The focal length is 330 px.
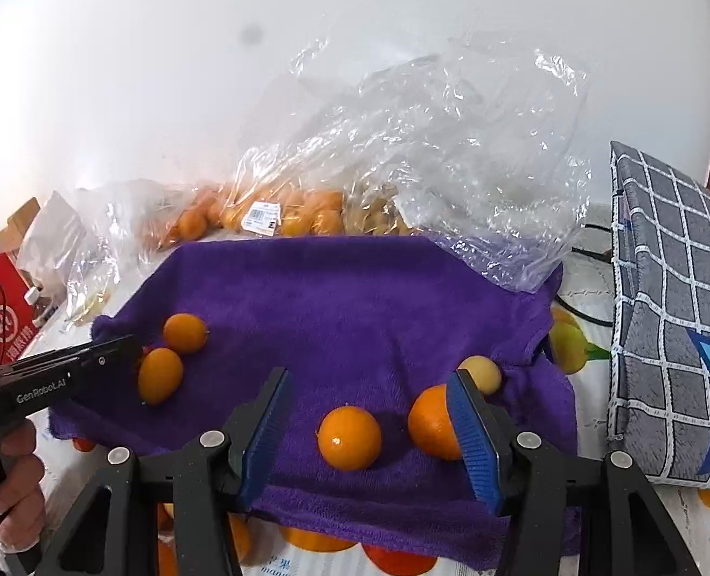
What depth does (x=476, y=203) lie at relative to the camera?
25.3 centimetres

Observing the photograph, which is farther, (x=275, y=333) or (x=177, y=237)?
(x=177, y=237)

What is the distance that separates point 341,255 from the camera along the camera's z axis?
280 millimetres

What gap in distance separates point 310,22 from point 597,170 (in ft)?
1.328

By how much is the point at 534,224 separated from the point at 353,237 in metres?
0.145

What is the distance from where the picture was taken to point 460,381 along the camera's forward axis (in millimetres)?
103

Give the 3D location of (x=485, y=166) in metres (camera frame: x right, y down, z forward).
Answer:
(0.107, -0.102, 0.249)

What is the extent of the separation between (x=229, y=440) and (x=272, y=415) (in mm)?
17

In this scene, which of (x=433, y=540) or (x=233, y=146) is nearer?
(x=433, y=540)

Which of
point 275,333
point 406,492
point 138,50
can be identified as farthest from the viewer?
point 138,50

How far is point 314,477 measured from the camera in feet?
0.499

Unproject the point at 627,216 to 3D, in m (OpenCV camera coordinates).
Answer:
(0.242, -0.065, 0.218)

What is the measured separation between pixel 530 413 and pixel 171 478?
165 millimetres

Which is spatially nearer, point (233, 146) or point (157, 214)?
point (157, 214)

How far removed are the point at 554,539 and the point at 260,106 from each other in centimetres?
47.7

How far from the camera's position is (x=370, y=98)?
32.8cm

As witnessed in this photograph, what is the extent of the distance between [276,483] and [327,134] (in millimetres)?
350

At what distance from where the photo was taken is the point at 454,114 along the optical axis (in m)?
0.252

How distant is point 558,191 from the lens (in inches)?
7.97

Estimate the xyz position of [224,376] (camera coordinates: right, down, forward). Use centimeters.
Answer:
(-9.1, 6.2, 21.5)

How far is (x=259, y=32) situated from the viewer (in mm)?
316

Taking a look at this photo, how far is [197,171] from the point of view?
0.470 meters

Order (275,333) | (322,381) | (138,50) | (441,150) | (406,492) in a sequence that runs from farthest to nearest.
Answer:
1. (138,50)
2. (441,150)
3. (275,333)
4. (322,381)
5. (406,492)
